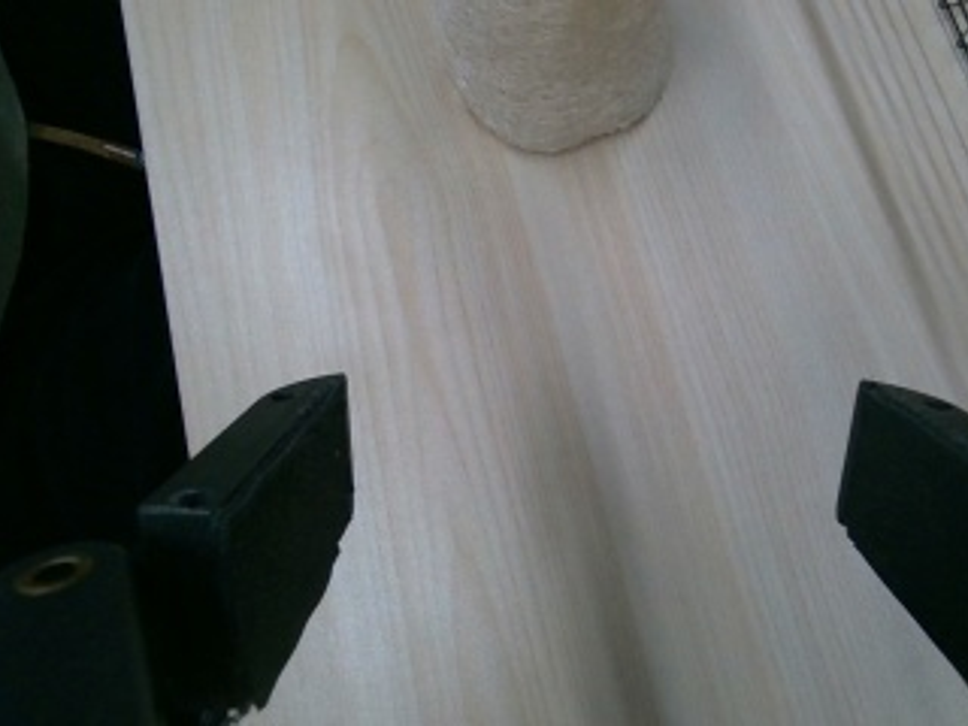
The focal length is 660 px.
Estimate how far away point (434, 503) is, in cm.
17.4
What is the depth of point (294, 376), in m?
0.183
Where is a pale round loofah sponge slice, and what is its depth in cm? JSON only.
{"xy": [561, 62], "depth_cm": 15.4}
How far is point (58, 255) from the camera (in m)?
0.297
